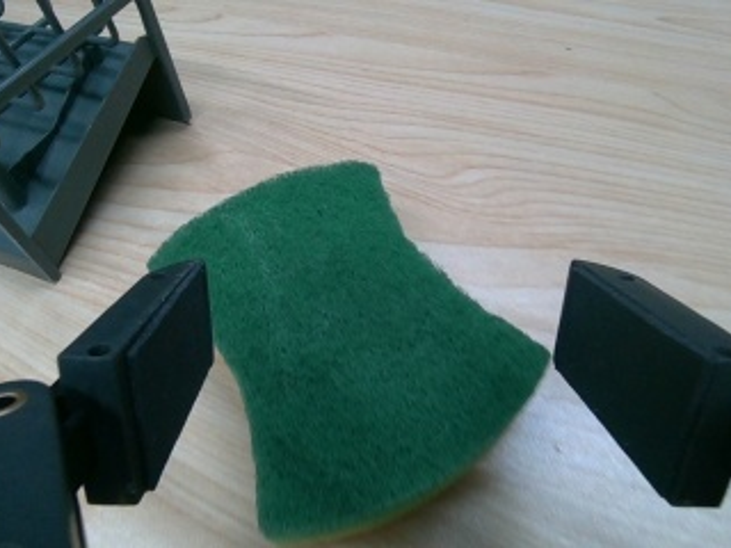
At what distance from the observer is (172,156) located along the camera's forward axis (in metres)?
0.206

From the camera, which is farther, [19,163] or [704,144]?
[704,144]

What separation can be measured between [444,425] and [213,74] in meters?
0.207

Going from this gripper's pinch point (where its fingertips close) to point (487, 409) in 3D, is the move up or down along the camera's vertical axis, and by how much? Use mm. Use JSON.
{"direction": "down", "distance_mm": 24}

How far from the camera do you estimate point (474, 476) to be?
0.130 meters

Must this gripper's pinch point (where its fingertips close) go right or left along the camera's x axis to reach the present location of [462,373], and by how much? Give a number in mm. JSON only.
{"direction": "right", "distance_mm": 18}

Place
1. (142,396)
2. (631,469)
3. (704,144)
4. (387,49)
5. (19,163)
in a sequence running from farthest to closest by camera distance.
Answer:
1. (387,49)
2. (704,144)
3. (19,163)
4. (631,469)
5. (142,396)

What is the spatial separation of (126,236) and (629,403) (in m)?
0.169

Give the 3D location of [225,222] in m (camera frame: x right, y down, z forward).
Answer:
(-0.041, -0.015, 0.144)

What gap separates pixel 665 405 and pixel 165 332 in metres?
0.075

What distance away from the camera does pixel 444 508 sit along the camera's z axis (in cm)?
12.7

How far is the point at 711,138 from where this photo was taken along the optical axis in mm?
195

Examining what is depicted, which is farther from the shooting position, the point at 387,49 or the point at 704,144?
the point at 387,49

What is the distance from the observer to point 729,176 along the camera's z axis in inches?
7.24

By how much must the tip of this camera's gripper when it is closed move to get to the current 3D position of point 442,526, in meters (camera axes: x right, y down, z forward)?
(0.015, 0.057, 0.012)

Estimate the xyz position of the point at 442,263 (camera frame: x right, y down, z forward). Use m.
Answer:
(0.026, -0.004, 0.169)

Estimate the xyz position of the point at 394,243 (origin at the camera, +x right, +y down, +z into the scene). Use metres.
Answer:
(0.008, -0.009, 0.139)

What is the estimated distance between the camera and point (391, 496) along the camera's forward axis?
0.102 meters

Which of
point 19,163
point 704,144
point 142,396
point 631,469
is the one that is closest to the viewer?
point 142,396

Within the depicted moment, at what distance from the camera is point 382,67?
23.5 cm

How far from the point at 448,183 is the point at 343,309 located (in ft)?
0.276

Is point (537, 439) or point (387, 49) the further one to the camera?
point (387, 49)

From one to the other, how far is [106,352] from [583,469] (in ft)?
0.391

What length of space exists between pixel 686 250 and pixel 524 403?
9.6 cm

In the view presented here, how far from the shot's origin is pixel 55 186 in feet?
0.539

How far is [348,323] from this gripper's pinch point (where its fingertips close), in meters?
0.016

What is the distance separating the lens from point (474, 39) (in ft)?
0.801
